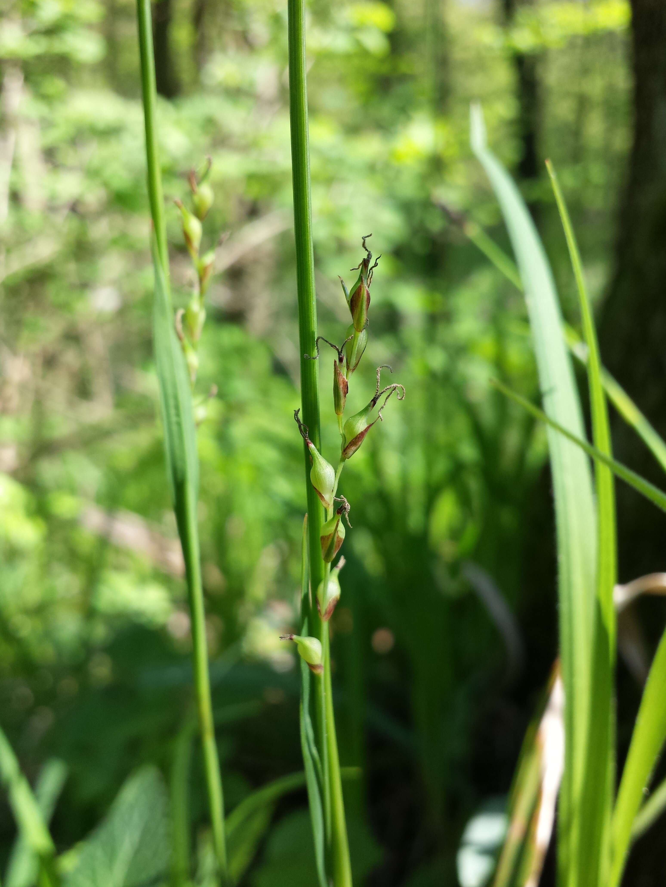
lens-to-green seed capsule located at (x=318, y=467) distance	66 millimeters.
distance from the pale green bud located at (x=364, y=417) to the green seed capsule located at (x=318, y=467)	6 millimeters.
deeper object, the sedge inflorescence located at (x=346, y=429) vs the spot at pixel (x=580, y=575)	The spot at pixel (x=580, y=575).
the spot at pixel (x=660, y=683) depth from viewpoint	85 millimeters.
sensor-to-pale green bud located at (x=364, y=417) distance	68 millimeters.
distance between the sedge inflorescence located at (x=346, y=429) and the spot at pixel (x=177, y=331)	25 millimeters.
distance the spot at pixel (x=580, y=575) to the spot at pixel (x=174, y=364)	53 millimeters.
